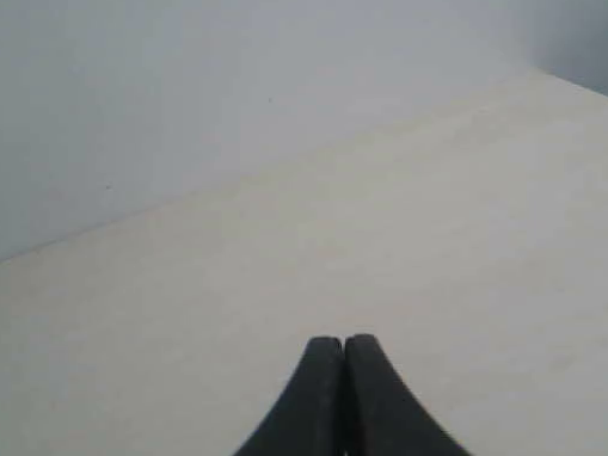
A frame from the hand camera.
**Under 92 centimetres from the camera, the point at (48,111)?**
Yes.

**How far is the wall at (192,61) from where the picture was taken? (Unit: cm) Round it. Say it as you would aloud.**
Sixty-five centimetres.

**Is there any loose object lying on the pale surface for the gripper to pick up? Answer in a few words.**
No, the surface is empty.

**Is the distance from the camera to the point at (124,260) greater than the distance to the point at (18,431)?**
Yes.

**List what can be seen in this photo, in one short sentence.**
A bare pale surface, plain greyish walls behind it and the dark tips of a gripper are in view.

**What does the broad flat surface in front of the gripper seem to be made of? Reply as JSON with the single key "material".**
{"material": "wood"}

**What is the distance between the camera and the point at (198,454)? (Unit: cm) Round it. Say it as you would aloud.**
Thirty-seven centimetres.

